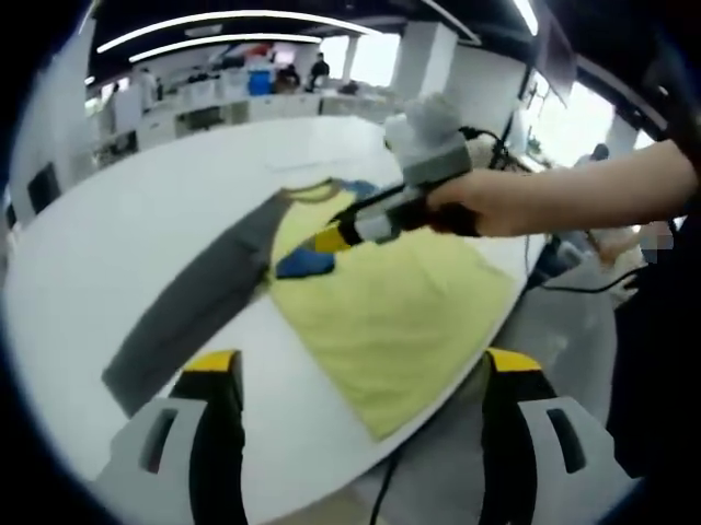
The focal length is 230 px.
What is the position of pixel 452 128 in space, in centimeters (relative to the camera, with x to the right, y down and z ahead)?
(7.4, -10.2, 15.6)

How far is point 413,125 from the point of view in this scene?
166 mm

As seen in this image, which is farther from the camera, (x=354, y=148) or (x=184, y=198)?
(x=354, y=148)

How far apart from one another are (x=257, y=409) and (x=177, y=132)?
2637 mm

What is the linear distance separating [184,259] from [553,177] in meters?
0.470

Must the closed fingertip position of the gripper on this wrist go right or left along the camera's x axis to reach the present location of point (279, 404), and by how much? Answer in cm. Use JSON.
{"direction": "left", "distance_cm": 7.7}

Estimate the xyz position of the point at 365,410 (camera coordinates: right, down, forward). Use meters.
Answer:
(0.005, 0.156, 0.197)

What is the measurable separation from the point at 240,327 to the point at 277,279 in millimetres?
84

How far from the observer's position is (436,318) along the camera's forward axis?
297mm

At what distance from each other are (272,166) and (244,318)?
43.8 cm

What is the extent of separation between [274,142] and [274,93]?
75.19 inches

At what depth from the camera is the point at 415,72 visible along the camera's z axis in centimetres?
334.1

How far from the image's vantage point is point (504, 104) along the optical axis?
3.215 meters

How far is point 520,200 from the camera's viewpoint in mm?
159

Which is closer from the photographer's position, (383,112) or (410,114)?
(410,114)

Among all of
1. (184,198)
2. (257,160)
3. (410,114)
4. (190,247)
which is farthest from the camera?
(257,160)

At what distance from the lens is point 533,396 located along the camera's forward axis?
0.057 m

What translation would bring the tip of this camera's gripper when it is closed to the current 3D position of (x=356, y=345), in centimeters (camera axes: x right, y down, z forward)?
(-0.2, 5.1, 12.7)

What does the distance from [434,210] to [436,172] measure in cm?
3.7

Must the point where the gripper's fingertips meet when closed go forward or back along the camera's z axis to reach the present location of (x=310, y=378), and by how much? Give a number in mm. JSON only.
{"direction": "forward", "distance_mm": 90}

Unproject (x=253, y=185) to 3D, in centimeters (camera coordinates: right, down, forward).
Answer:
(-23.7, -15.7, 46.3)

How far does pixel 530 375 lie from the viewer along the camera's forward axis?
0.070 meters

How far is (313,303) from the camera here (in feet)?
0.921

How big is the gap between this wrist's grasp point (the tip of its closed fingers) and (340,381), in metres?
0.124

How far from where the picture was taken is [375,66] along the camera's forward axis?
396.0cm

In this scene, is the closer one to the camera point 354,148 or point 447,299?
point 447,299

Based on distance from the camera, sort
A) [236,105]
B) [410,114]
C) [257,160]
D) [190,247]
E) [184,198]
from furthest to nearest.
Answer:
[236,105]
[257,160]
[184,198]
[190,247]
[410,114]
